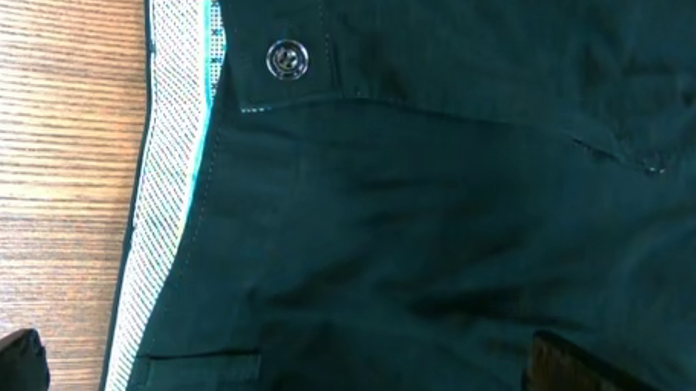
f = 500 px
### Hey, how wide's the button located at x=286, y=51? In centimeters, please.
1.6 centimeters.

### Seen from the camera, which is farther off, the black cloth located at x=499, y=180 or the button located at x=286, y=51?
The black cloth.

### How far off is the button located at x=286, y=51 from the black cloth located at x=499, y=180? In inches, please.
4.6 inches.

